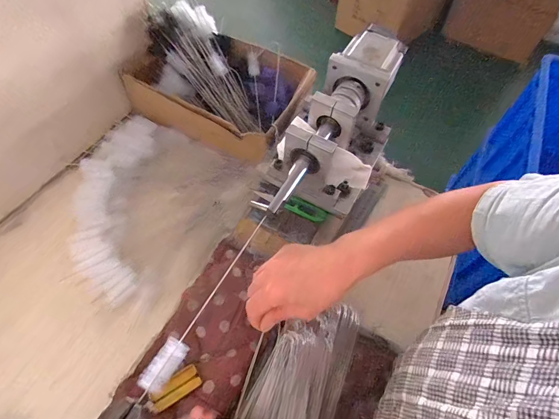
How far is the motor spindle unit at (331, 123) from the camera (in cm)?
48.7
